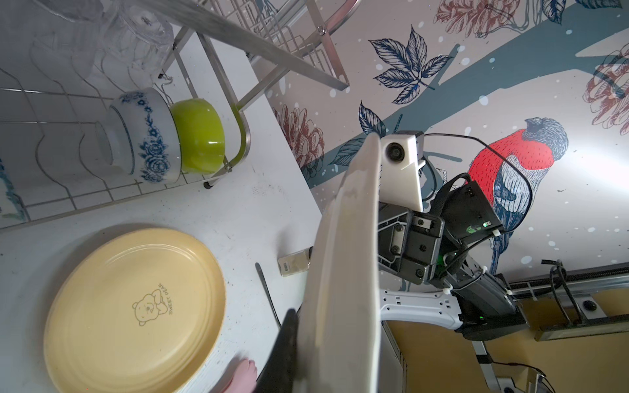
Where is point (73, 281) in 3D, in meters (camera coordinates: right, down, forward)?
(-0.258, 0.091, 0.238)

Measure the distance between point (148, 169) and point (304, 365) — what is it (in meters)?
0.282

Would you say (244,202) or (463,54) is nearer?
(244,202)

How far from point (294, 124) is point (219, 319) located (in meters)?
0.634

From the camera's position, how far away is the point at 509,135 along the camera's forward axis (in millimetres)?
565

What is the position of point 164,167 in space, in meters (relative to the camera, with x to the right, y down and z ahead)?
(-0.179, -0.027, 0.266)

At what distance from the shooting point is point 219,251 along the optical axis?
1.373 ft

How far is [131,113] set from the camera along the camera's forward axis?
0.243 metres

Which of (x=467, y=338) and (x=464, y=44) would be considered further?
(x=464, y=44)

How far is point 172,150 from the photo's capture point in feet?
0.859

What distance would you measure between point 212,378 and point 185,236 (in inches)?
8.12

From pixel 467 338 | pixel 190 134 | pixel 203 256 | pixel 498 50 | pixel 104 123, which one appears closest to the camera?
pixel 104 123

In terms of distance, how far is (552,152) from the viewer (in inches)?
21.23

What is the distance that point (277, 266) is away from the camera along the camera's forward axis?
0.526m

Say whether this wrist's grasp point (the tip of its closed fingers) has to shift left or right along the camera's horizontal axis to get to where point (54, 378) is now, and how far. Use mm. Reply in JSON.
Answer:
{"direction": "left", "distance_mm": 257}

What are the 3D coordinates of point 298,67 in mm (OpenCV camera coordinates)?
(-12, -91, 174)

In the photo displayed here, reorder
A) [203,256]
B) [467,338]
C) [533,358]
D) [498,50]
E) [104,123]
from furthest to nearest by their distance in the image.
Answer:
[533,358]
[498,50]
[467,338]
[203,256]
[104,123]

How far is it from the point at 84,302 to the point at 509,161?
86.3 centimetres

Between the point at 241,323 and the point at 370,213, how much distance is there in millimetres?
424

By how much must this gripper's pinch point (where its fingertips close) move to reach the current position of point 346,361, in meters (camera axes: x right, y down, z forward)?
(0.009, -0.010, -0.037)

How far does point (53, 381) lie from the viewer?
21.8 centimetres

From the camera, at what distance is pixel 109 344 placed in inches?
10.28

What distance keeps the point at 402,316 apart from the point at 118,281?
50.0 cm

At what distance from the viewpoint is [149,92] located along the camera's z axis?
261 millimetres

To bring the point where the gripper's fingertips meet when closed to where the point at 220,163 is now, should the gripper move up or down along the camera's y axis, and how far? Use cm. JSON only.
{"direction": "up", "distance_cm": 9.2}

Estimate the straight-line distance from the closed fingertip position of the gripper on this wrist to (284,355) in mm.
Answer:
27
